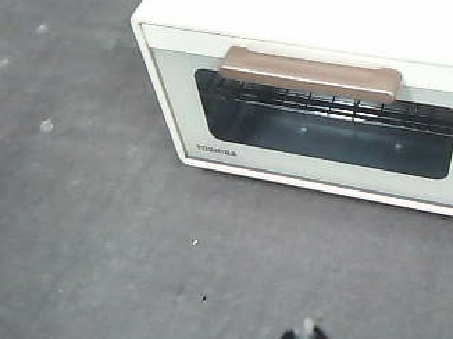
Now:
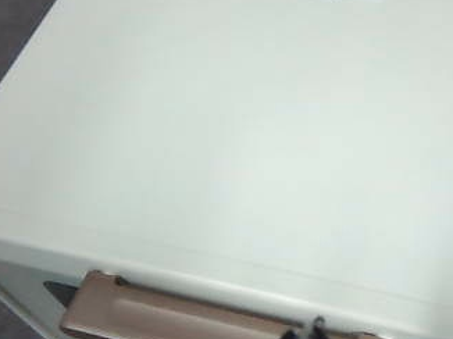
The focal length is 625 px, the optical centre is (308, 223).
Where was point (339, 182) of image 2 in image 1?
out of view
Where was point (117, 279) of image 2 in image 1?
[248, 50]
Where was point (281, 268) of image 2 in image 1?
[339, 33]
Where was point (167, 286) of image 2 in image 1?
[276, 49]
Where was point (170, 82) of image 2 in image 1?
out of view
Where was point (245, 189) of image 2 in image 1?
[317, 1]
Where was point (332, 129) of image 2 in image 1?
out of view
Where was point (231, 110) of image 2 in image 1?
out of view
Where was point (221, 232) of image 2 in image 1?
[306, 19]
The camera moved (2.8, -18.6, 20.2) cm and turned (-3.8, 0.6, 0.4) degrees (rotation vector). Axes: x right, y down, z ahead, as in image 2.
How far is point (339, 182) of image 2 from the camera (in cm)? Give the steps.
In image 1: out of view, so can't triangulate
Estimated depth ~ 26.3 cm
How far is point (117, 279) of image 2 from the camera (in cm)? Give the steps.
In image 1: (248, 50)
Lens distortion: small
Without the rotation = (248, 50) rotated by (3.8, -0.6, -0.4) degrees = (239, 5)
Parallax in y = 5 - 279 = -274 px
Pixels from centre = 5 - 223 = -218 px
Depth = (focal length * move down - pixels from centre * move ahead) / parallax = (625 * (-18.6) - (-218) * 20.2) / (-274) = (-11625 - (-4403.6)) / (-274) = -7221.4 / (-274) = 26.4 cm
